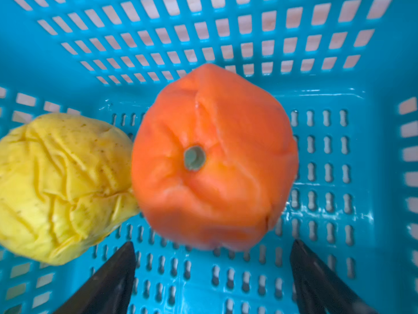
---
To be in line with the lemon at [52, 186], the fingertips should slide 0.067 m to the left.
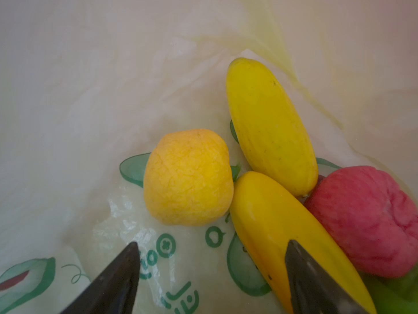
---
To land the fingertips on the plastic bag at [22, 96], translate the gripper 0.173 m to the left, 0.042 m up and 0.116 m forward.
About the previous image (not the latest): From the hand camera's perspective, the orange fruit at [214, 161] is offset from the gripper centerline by 0.055 m up.
